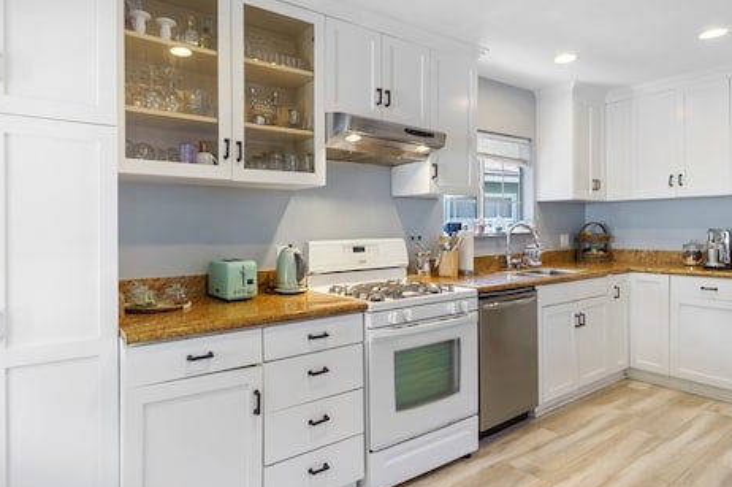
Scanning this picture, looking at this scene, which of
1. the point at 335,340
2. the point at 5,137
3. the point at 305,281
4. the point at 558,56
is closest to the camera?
the point at 5,137

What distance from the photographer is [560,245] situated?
4.41 metres

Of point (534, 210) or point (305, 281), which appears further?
point (534, 210)

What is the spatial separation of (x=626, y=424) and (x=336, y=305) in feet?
7.27

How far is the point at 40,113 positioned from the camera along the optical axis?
1.54 meters

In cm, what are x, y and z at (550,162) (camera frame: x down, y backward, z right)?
(-72, -409, 163)

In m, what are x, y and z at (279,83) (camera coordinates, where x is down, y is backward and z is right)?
(-0.85, -2.45, -0.46)

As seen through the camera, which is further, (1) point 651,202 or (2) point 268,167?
(1) point 651,202

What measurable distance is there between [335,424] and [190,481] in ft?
2.05

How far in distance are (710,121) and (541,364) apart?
241cm

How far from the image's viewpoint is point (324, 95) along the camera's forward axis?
2.43 m

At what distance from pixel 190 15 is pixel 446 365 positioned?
216cm

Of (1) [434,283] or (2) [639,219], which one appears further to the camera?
(2) [639,219]

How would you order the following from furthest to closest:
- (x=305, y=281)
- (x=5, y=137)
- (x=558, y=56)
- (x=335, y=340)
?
1. (x=558, y=56)
2. (x=305, y=281)
3. (x=335, y=340)
4. (x=5, y=137)

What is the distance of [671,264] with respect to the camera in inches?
162

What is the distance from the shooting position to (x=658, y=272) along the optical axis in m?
3.65

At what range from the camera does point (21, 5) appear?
4.96 feet

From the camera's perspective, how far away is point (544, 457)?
2.61 metres

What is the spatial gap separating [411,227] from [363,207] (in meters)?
0.46

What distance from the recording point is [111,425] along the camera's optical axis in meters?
1.67

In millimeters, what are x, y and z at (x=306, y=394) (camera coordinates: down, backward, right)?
(644, -2001, -254)

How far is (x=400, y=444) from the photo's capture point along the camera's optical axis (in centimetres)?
230

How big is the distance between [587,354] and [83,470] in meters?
3.17
